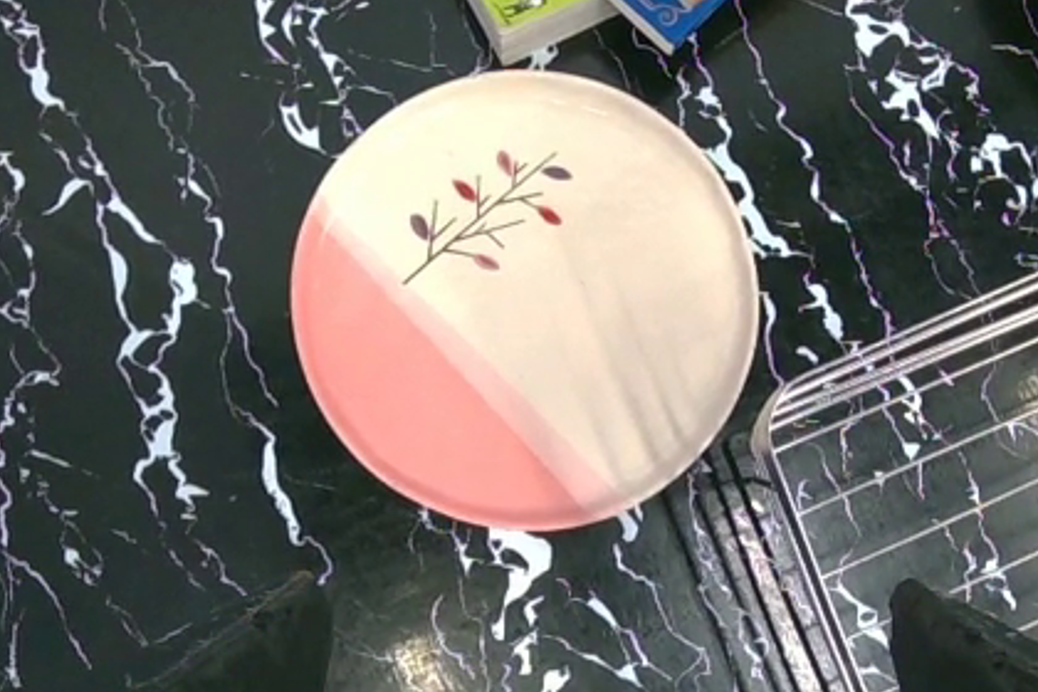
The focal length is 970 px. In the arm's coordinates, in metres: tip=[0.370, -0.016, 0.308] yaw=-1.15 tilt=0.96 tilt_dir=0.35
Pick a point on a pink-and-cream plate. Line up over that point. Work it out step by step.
Pink-and-cream plate: at (525, 334)
Going straight down, the gripper lands at: (558, 569)
Gap right in the picture ≈ -0.017 m
Gap up in the picture ≈ 0.106 m
Picture right, in the arm's axes = (cos(yaw), sin(yaw)) = (cos(-1.15), sin(-1.15)) = (0.408, -0.913)
Picture up, in the arm's axes = (-sin(yaw), cos(yaw)) = (0.913, 0.408)
Move = gap right × picture right + gap up × picture up = -0.017 × (0.408, -0.913) + 0.106 × (0.913, 0.408) = (0.090, 0.059) m
Goal = tip + move = (0.370, -0.016) + (0.090, 0.059) = (0.460, 0.043) m
Distance to move = √(0.090² + 0.059²) = 0.108 m
Lined up already (within 0.02 m)? 0.108 ≥ 0.02, so no
